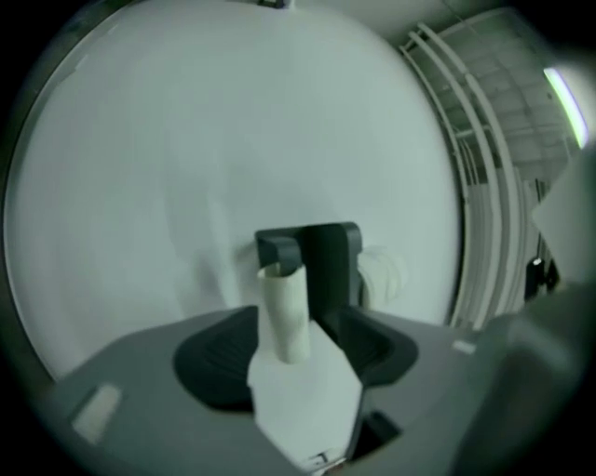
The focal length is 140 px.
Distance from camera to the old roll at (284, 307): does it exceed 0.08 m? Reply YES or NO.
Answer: YES
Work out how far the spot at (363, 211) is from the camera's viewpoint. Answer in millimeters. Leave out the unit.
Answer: 272
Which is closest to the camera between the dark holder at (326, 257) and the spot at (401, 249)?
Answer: dark holder at (326, 257)
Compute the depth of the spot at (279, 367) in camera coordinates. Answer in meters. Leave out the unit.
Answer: 0.211
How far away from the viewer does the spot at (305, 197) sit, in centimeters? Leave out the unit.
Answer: 21.7
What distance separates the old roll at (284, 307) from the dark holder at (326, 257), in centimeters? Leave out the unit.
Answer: 8.3
